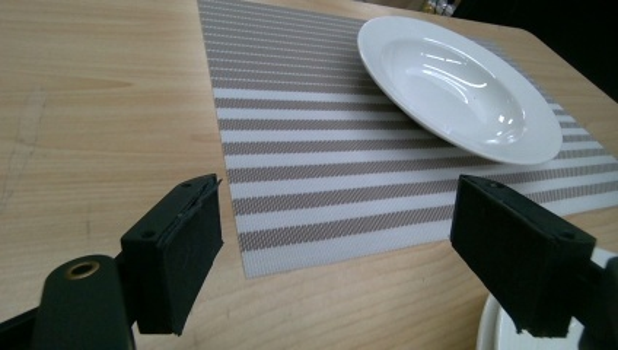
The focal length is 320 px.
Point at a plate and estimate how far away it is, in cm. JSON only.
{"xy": [455, 88], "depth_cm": 34.5}
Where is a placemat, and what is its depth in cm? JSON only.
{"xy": [341, 174], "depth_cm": 22.6}
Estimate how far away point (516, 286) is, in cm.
7.3
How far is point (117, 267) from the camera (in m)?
0.061
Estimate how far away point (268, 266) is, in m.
0.170
